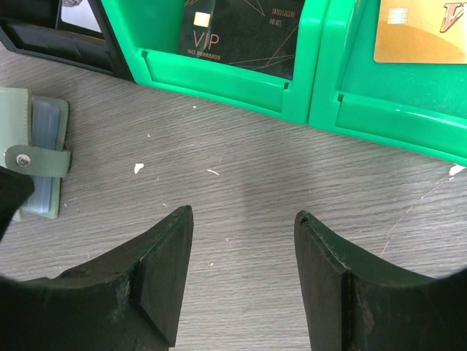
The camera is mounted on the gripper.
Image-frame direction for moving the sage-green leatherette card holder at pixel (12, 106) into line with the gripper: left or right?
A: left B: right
B: right
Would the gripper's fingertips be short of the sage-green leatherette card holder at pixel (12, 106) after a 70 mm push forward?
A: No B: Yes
B: Yes
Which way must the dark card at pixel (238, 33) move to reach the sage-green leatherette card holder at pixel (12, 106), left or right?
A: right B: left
B: left
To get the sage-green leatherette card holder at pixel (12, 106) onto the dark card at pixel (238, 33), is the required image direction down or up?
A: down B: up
B: up
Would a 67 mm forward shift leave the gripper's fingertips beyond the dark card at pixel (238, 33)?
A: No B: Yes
A: No
